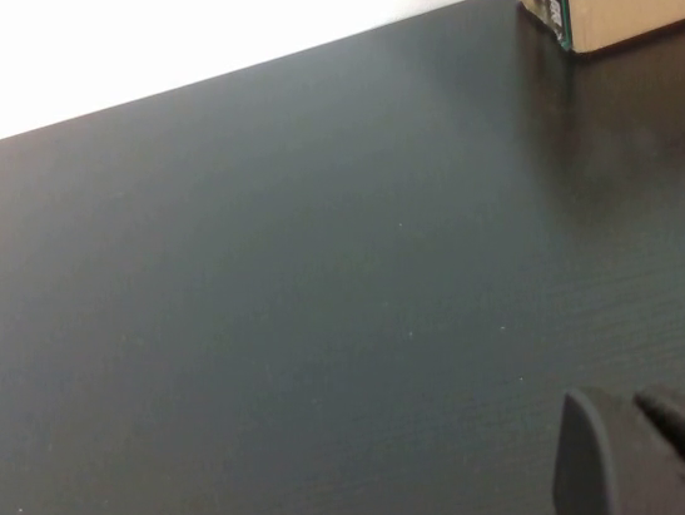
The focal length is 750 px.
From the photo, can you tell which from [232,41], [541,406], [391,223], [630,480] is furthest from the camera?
[232,41]

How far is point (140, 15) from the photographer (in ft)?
1.82

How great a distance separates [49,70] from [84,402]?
12.63 inches

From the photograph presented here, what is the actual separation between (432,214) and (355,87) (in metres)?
0.16

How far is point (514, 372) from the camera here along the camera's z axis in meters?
0.30

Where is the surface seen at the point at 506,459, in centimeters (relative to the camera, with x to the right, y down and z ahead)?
(5.8, 7.2, 27.0)

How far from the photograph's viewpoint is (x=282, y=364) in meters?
0.33

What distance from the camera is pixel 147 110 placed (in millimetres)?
573

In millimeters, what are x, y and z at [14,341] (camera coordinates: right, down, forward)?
(-176, 45, 403)

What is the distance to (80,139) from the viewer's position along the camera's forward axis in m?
0.57

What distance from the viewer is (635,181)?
35.6cm

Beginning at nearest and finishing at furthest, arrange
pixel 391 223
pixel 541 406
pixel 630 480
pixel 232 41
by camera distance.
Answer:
pixel 630 480 → pixel 541 406 → pixel 391 223 → pixel 232 41

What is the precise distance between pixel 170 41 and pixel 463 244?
0.32 metres

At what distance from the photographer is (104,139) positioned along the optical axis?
0.56m

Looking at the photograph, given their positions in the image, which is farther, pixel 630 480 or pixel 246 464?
pixel 246 464

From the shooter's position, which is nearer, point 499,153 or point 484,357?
point 484,357

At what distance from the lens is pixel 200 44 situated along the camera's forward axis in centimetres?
57.0

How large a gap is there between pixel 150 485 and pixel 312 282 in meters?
0.12

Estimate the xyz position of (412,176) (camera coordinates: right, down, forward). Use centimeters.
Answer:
(3.8, -4.4, 41.1)

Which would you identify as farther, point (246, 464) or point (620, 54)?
point (620, 54)

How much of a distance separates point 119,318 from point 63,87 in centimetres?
26.9

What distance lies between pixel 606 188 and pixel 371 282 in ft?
0.39

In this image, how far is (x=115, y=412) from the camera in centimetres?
34.1
